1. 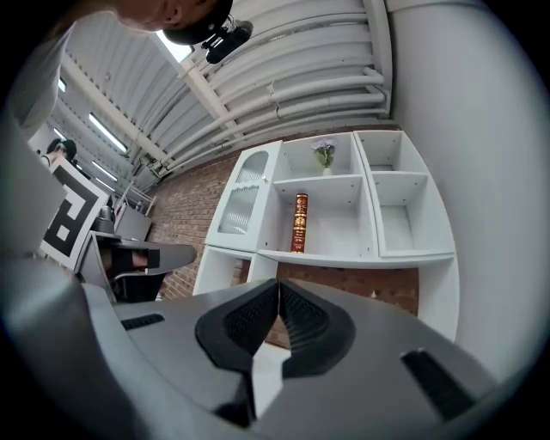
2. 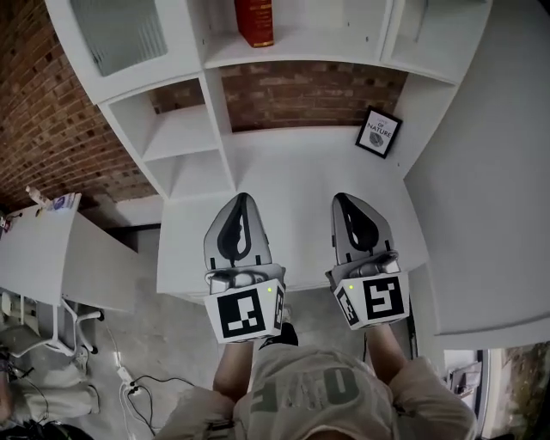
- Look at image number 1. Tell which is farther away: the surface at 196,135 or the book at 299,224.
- The surface at 196,135.
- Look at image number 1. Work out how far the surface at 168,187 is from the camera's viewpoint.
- About 225.4 centimetres.
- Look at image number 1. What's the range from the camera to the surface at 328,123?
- About 108.2 centimetres.
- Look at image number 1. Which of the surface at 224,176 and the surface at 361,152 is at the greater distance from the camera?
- The surface at 224,176.
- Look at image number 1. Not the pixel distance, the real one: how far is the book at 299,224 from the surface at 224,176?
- About 123.5 centimetres.
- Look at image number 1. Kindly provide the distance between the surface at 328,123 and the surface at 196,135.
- About 161.4 centimetres.
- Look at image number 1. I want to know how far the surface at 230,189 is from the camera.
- About 67.3 centimetres.
